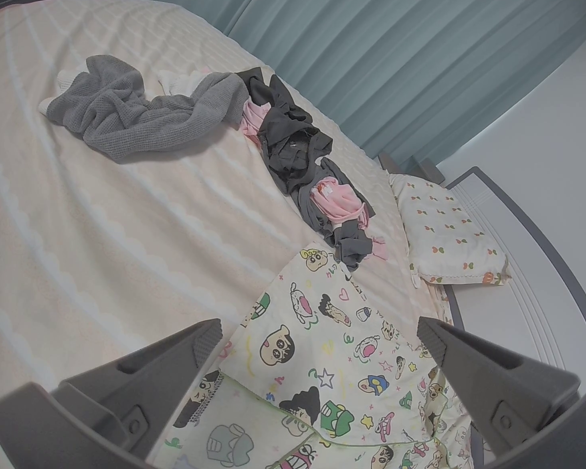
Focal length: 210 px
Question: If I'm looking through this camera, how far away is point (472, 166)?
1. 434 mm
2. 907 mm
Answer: 2.

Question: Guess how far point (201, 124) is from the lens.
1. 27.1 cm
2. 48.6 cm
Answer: 1.

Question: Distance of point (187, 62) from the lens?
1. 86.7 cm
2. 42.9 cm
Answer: 2.

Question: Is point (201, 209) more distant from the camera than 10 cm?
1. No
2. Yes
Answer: 2.

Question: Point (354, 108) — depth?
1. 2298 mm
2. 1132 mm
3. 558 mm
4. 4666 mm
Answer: 2.

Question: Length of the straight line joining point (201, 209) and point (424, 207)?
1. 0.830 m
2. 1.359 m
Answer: 1.

